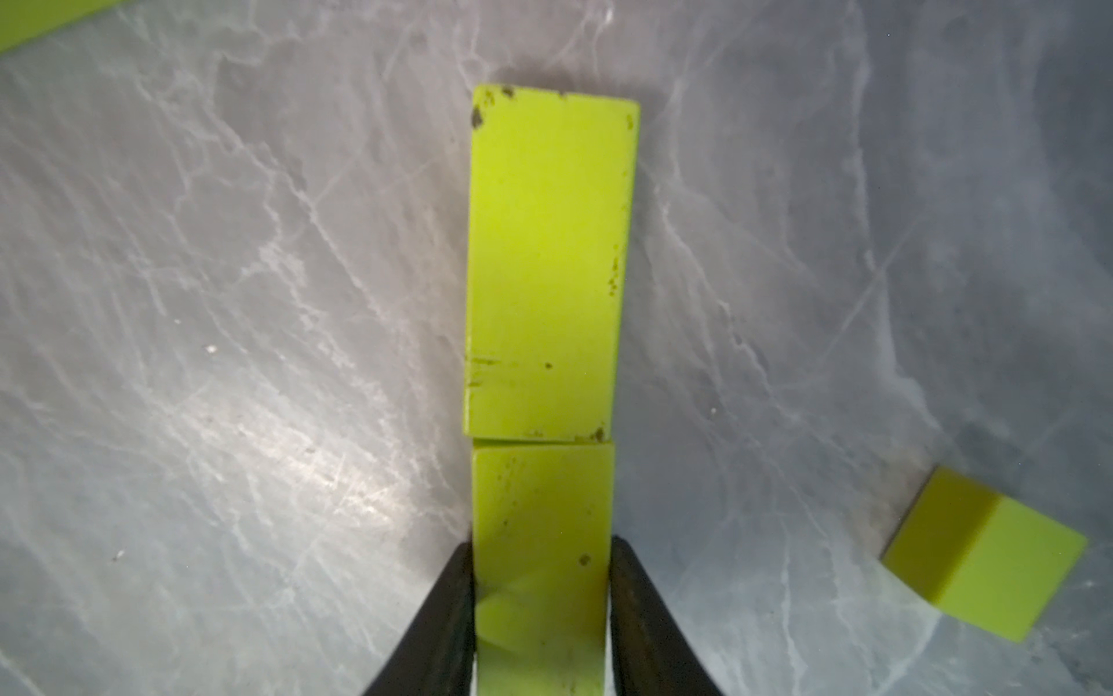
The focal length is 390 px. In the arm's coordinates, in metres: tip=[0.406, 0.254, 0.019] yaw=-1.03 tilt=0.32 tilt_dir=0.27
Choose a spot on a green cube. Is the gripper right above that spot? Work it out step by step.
Green cube: at (987, 554)
Where the gripper would land: (547, 562)
Gap right in the image: about 0.105 m
Gap up in the image: about 0.004 m
Image right, in the arm's axes = (cos(yaw), sin(yaw)) = (cos(-1.03), sin(-1.03)) = (0.515, -0.857)
Image up, in the arm's axes = (-sin(yaw), cos(yaw)) = (0.857, 0.515)
Move = gap right * image right + gap up * image up = 0.105 * (0.515, -0.857) + 0.004 * (0.857, 0.515) = (0.058, -0.088) m
Target = tip + move = (0.406, 0.254) + (0.058, -0.088) = (0.464, 0.166) m
Distance to move = sqrt(0.058^2 + (-0.088)^2) = 0.105 m
Lined up (within 0.02 m)? 0.105 >= 0.02, so no
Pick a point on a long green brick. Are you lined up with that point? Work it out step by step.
Long green brick: at (545, 258)
Where the gripper would land: (547, 562)
Gap right in the image: about -0.002 m
Gap up in the image: about 0.067 m
Image right, in the arm's axes = (cos(yaw), sin(yaw)) = (cos(-1.03), sin(-1.03)) = (0.515, -0.857)
Image up, in the arm's axes = (-sin(yaw), cos(yaw)) = (0.857, 0.515)
Move = gap right * image right + gap up * image up = -0.002 * (0.515, -0.857) + 0.067 * (0.857, 0.515) = (0.056, 0.036) m
Target = tip + move = (0.406, 0.254) + (0.056, 0.036) = (0.462, 0.290) m
Distance to move = sqrt(0.056^2 + 0.036^2) = 0.067 m
Lined up (within 0.02 m)? 0.067 >= 0.02, so no
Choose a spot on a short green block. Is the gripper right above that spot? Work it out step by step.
Short green block: at (542, 493)
Where the gripper would land: (547, 562)
Gap right in the image: about -0.003 m
Gap up in the image: about 0.023 m
Image right, in the arm's axes = (cos(yaw), sin(yaw)) = (cos(-1.03), sin(-1.03)) = (0.515, -0.857)
Image up, in the arm's axes = (-sin(yaw), cos(yaw)) = (0.857, 0.515)
Move = gap right * image right + gap up * image up = -0.003 * (0.515, -0.857) + 0.023 * (0.857, 0.515) = (0.018, 0.014) m
Target = tip + move = (0.406, 0.254) + (0.018, 0.014) = (0.424, 0.268) m
Distance to move = sqrt(0.018^2 + 0.014^2) = 0.023 m
Lined up (within 0.02 m)? 0.023 >= 0.02, so no
